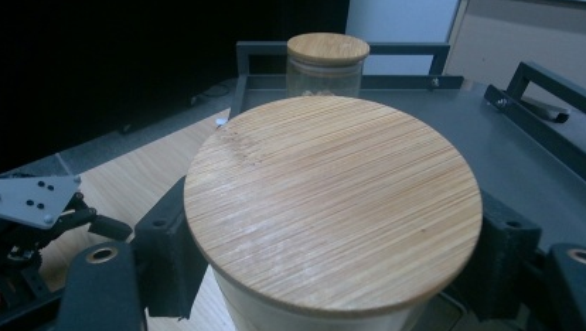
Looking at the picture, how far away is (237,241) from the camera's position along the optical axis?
61 millimetres

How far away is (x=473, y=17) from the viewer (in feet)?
3.983

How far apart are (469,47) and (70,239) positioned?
1.473 m

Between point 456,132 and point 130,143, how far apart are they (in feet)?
5.174

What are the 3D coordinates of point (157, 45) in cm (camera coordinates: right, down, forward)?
(-61.4, -54.4, 139.3)

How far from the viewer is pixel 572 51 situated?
43.74 inches

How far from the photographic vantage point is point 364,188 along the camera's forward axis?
7.2 cm

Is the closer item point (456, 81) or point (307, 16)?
point (456, 81)

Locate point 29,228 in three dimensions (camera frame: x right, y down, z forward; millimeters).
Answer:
(-198, 47, 229)

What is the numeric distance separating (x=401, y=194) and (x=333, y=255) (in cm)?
2.3

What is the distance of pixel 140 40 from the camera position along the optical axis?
4.381ft

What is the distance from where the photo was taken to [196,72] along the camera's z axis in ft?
5.142

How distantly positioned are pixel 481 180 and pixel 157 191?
350 mm

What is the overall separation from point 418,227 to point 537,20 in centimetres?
146.9

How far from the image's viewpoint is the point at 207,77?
1.618m

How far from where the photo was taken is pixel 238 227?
2.52 inches

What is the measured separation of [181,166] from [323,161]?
386 mm

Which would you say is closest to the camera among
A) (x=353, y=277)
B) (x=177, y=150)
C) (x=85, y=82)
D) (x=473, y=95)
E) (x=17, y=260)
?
(x=353, y=277)

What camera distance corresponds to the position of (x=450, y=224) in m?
0.065

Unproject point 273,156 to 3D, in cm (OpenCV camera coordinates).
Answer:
(-0.5, -0.2, 8.0)

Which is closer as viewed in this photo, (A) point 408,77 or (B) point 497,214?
(B) point 497,214

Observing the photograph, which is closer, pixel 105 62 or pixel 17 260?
pixel 17 260

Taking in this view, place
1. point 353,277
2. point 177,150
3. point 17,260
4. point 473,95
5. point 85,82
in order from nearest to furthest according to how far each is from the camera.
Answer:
point 353,277
point 17,260
point 473,95
point 177,150
point 85,82
